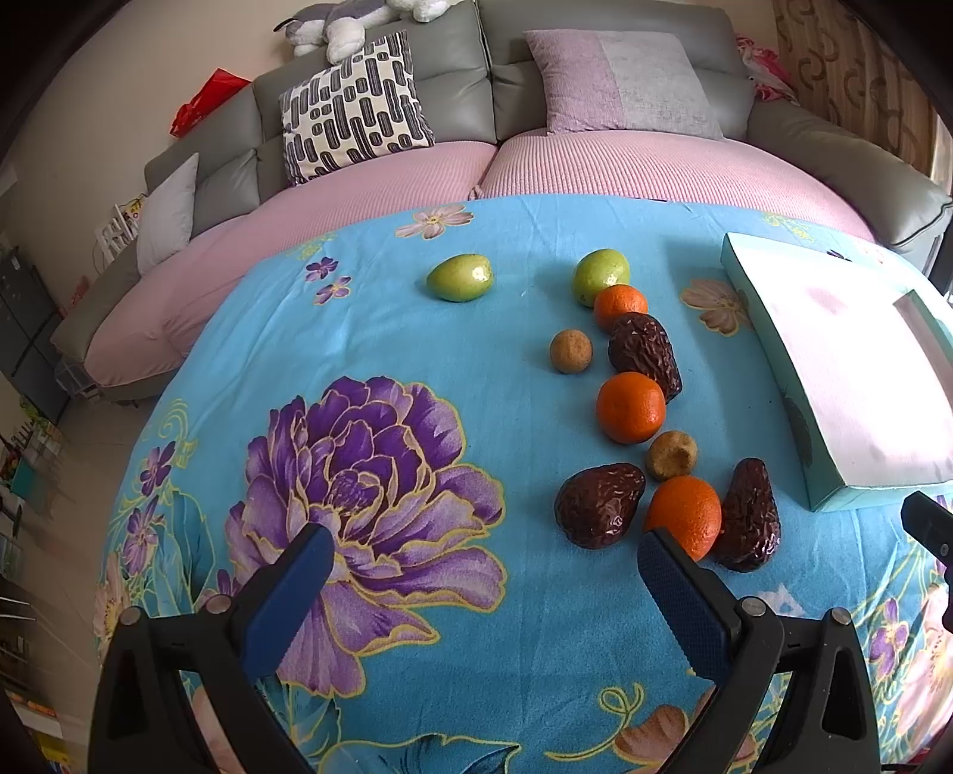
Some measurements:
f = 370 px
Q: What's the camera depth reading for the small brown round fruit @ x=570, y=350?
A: 19.8 cm.
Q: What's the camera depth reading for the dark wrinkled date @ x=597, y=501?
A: 13.6 cm.
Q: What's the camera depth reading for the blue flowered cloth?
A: 13.4 cm.
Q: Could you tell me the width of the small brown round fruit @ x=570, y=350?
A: 2.5 cm.
